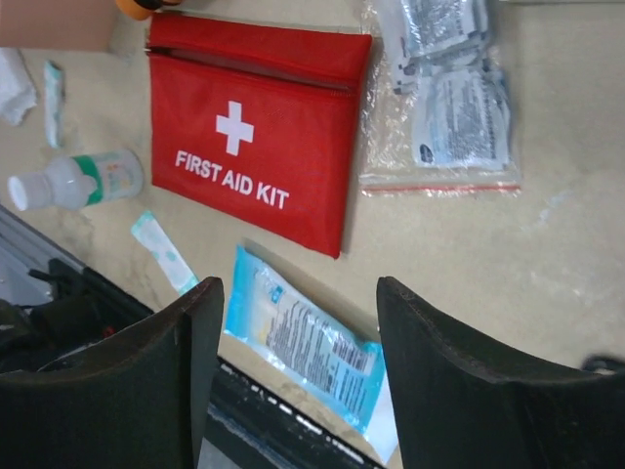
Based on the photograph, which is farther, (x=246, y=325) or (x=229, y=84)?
(x=246, y=325)

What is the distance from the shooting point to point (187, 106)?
31.6cm

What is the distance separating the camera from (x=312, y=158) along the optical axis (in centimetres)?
26.3

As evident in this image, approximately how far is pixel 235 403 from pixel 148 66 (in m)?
0.313

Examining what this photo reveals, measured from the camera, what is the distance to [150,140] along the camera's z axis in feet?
1.220

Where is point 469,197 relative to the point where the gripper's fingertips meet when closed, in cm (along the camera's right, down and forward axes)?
(9.0, -3.8, 8.4)

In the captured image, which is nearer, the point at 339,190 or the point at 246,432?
the point at 339,190

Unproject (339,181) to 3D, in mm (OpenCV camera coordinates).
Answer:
(16, -32, 260)

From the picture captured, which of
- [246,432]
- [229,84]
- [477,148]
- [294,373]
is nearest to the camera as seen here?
[477,148]

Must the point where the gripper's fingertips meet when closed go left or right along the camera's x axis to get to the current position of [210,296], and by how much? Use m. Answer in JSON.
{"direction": "left", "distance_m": 0.026}

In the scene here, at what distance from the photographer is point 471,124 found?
215 mm

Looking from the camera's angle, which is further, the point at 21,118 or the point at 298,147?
the point at 21,118

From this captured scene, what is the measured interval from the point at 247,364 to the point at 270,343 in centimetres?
5.9

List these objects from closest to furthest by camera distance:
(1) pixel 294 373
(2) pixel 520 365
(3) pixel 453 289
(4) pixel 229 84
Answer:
(2) pixel 520 365
(3) pixel 453 289
(4) pixel 229 84
(1) pixel 294 373

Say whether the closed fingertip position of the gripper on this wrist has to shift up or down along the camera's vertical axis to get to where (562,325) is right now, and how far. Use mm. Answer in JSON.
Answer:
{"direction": "down", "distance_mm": 31}

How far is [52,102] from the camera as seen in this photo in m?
0.437

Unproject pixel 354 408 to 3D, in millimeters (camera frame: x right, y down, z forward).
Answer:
(30, 126, 303)

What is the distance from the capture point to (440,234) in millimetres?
248

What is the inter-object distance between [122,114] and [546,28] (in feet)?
1.112

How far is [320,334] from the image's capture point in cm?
29.5

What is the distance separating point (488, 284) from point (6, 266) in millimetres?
715

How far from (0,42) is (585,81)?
374mm

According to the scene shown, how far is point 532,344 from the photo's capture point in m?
0.236

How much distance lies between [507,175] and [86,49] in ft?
1.139

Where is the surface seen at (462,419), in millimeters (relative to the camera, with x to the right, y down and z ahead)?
(25, 31, 72)

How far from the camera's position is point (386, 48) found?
0.231 metres

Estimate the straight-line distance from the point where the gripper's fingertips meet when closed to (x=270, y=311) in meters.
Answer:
0.186
